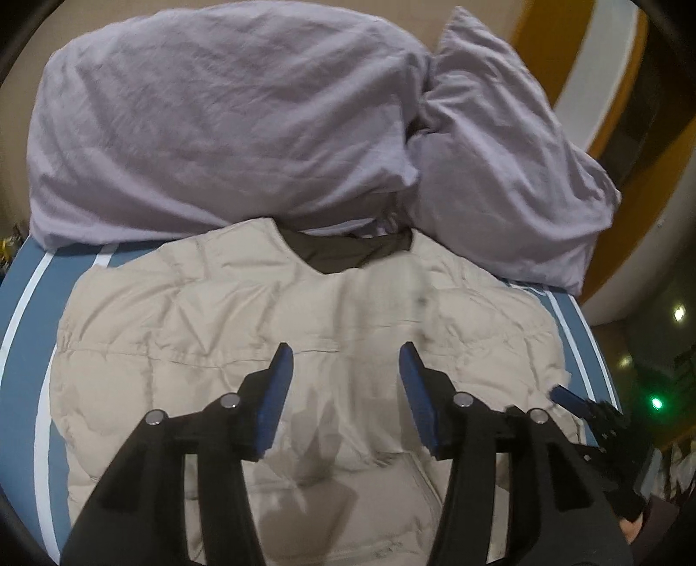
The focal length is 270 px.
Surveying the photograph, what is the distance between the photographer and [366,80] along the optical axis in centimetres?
23.6

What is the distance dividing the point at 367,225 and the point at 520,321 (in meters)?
0.248

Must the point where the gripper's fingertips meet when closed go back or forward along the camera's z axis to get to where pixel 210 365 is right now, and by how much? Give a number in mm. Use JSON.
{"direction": "forward", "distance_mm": 41}

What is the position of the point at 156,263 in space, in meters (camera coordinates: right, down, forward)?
(-0.203, -0.022, 0.232)

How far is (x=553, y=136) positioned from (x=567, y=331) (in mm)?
373

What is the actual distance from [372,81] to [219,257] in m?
0.261

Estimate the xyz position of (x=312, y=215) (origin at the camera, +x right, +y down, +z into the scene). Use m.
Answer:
(-0.043, -0.087, 0.330)

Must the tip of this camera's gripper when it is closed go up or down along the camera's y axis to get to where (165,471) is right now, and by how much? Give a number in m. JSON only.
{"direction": "down", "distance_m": 0.017}

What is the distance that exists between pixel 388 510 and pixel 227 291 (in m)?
0.213

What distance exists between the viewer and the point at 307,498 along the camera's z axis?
0.135 meters

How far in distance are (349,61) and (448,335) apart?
0.322 metres

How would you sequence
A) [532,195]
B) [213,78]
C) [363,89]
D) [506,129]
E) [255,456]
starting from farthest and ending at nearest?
[532,195]
[506,129]
[363,89]
[213,78]
[255,456]

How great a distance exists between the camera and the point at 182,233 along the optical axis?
0.925 ft

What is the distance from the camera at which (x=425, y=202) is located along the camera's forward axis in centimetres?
34.6

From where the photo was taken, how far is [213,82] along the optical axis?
0.619 feet

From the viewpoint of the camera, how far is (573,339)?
1.288 ft

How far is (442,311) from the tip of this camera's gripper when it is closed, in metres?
0.190

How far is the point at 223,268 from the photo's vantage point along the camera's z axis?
0.259 m

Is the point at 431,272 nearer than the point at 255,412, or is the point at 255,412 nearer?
the point at 255,412

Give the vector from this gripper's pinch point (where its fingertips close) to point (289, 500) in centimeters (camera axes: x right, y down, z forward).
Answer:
(-3.8, 10.9, 0.1)

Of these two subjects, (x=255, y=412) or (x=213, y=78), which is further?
(x=213, y=78)

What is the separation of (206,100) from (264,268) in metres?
0.195

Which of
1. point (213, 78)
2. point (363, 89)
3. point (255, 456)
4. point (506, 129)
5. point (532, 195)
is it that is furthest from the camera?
point (532, 195)

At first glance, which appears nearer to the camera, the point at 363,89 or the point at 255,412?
the point at 255,412

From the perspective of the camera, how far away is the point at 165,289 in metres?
0.206

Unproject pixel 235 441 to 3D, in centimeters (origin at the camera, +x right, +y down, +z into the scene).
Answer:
(-3.2, 4.6, 6.3)

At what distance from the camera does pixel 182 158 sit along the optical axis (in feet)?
0.737
